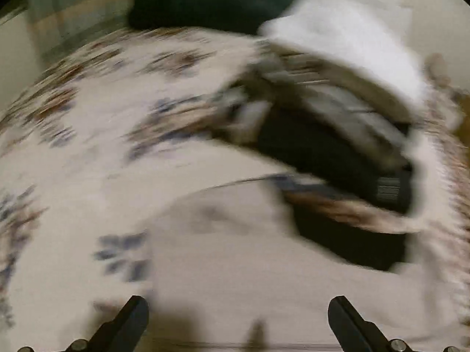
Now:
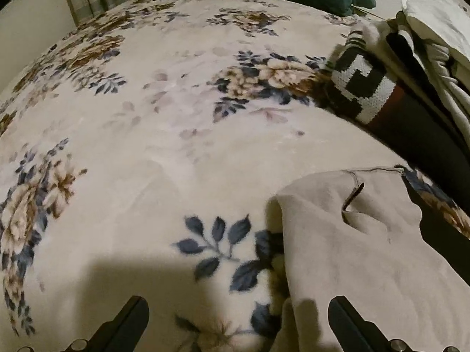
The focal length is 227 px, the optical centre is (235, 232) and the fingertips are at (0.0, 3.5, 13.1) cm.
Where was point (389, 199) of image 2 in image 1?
[239, 206]
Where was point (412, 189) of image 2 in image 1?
[281, 192]
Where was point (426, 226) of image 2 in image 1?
[303, 221]
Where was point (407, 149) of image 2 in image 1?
[290, 158]
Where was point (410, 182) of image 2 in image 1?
[280, 186]
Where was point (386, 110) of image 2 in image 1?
[257, 129]
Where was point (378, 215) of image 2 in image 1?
[227, 220]
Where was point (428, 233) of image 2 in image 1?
[306, 227]
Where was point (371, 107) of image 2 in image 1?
[243, 130]
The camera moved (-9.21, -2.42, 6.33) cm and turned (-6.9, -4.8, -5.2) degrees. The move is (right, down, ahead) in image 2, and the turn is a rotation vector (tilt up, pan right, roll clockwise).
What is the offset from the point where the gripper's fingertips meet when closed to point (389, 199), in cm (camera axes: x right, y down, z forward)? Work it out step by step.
Same point in image 1: (239, 206)
Lens distortion: too large to triangulate
Depth ≈ 16.3 cm
Right of the camera ≈ 13.5 cm
Down from the camera ≈ -2.8 cm
From the fingertips = (right, down, depth) − fingertips = (13.5, -2.8, 16.3) − (0.0, 3.5, 13.1) = (13.5, -6.3, 3.2) cm
Between the fingers? no
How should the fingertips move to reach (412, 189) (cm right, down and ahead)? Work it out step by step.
Same point in image 1: (281, 192)
Lens distortion: too large to triangulate
Depth ≈ 17.2 cm
Right of the camera ≈ 17.7 cm
Down from the camera ≈ -4.2 cm
From the fingertips = (right, down, depth) − fingertips = (17.7, -4.2, 17.2) − (0.0, 3.5, 13.1) = (17.7, -7.7, 4.1) cm
Between the fingers? no
